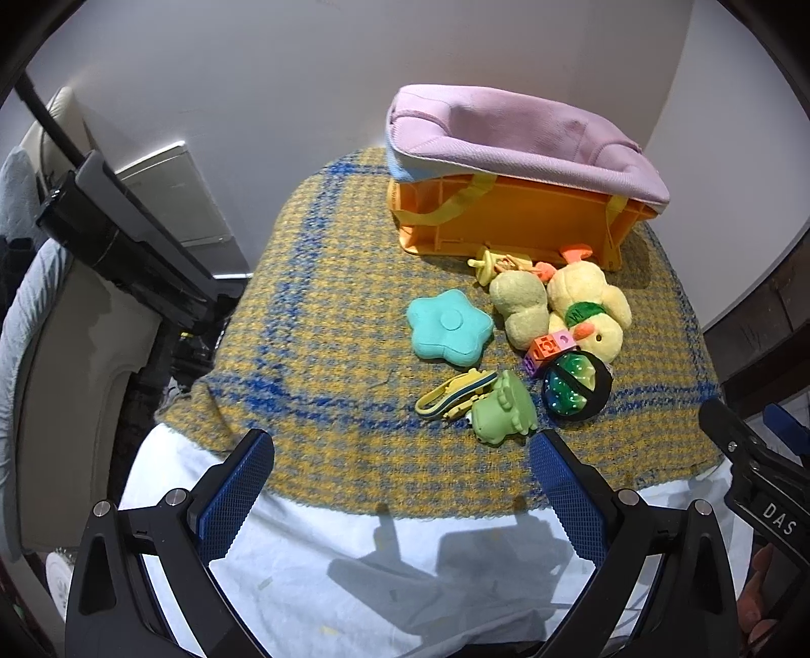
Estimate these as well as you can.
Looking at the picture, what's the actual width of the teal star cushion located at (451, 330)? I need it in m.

About 0.081 m, judging by the image.

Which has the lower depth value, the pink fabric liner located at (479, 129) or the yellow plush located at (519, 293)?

That's the yellow plush.

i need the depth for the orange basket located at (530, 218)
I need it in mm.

It's about 286 mm away.

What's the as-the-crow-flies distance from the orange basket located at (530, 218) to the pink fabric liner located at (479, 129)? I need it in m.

Somewhere around 0.155 m.

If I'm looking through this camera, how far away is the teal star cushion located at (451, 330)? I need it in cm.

28.7 cm.

